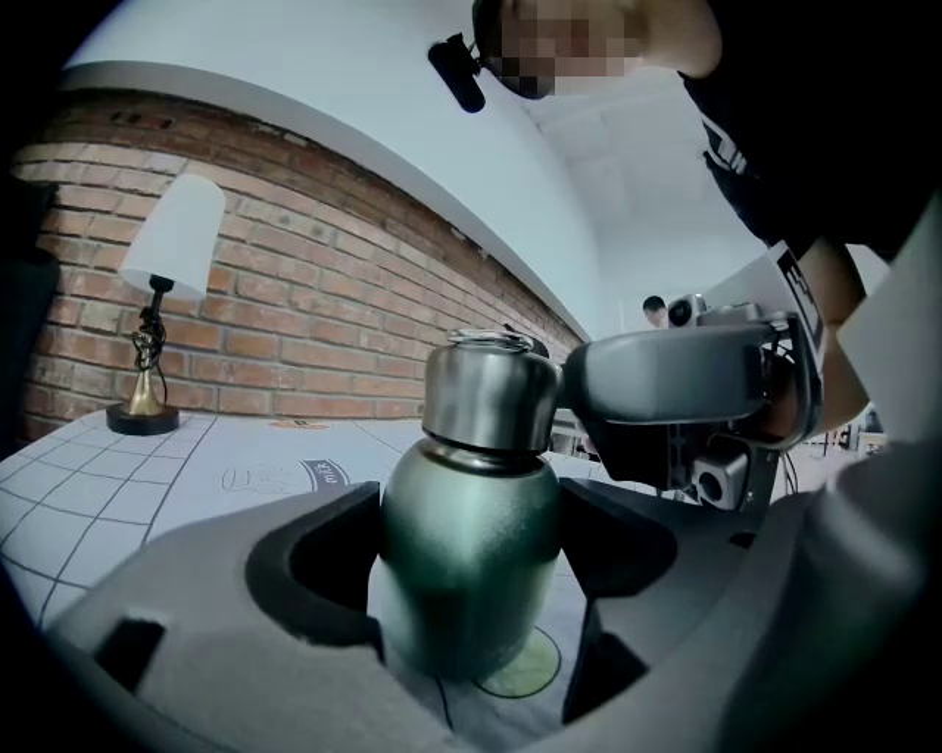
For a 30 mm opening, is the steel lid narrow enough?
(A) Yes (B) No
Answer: (B) No
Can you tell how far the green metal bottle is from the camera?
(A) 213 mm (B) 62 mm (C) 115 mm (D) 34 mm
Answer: (B) 62 mm
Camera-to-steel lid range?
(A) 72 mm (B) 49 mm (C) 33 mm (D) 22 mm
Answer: (A) 72 mm
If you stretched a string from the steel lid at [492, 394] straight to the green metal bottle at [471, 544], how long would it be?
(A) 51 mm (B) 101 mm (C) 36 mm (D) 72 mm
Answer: (A) 51 mm
